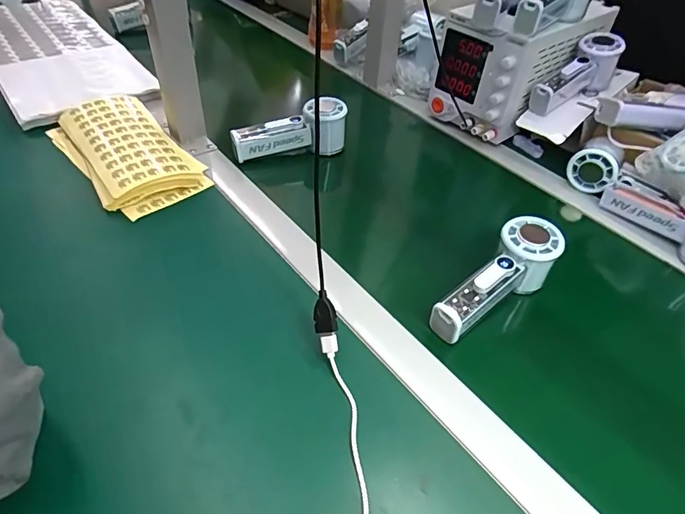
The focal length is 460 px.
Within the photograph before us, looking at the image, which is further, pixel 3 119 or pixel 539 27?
pixel 3 119

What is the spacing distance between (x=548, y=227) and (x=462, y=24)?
1.005 ft

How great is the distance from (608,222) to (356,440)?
1.385ft

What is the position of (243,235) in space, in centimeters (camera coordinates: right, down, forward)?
(-11.3, -2.4, 52.6)

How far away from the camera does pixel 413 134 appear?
2.608ft

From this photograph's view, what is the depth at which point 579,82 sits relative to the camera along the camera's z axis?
616mm

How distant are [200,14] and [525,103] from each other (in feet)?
3.326

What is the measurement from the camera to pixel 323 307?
38.9 cm

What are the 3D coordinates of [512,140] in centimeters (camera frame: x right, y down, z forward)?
(24.5, -16.7, 66.4)

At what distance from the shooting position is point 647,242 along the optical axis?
1.756ft

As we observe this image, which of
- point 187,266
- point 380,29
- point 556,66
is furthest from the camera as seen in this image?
point 380,29

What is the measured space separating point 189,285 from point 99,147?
22.1 cm

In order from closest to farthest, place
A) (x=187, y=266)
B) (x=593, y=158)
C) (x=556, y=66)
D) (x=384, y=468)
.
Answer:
(x=384, y=468) → (x=187, y=266) → (x=593, y=158) → (x=556, y=66)

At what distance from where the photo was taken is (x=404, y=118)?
783mm

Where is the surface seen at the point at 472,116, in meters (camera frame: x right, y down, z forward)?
(0.183, -0.197, 0.649)

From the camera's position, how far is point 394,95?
0.753 metres

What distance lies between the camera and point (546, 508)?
12.60 inches

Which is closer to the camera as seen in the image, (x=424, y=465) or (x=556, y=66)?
(x=424, y=465)

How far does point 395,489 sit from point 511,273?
0.708 ft

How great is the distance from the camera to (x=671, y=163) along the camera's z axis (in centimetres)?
50.3

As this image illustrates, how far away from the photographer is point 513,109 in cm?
61.4

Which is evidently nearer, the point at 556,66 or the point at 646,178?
the point at 646,178

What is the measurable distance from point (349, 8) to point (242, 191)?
0.468m
